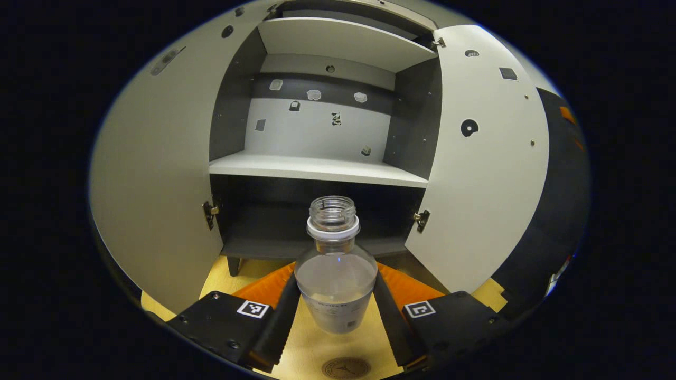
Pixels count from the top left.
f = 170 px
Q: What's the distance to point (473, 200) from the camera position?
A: Point (473, 200) is at a depth of 0.218 metres.
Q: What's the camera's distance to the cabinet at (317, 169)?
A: From the viewpoint of this photo, the cabinet at (317, 169) is 0.284 metres away.
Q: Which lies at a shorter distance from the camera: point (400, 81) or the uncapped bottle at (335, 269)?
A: Depth-wise, of point (400, 81) and the uncapped bottle at (335, 269), the nearer is the uncapped bottle at (335, 269).
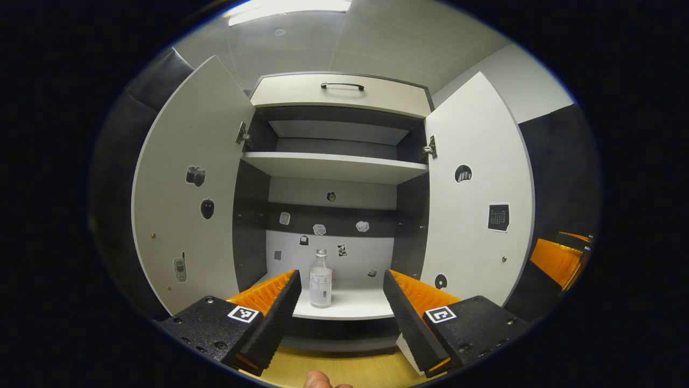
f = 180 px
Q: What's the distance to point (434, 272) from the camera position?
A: Point (434, 272) is at a depth of 0.299 metres.
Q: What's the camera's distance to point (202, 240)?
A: From the viewpoint of this photo, point (202, 240) is 0.227 metres away.
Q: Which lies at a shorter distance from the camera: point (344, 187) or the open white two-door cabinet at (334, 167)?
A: Depth-wise, of point (344, 187) and the open white two-door cabinet at (334, 167), the nearer is the open white two-door cabinet at (334, 167).
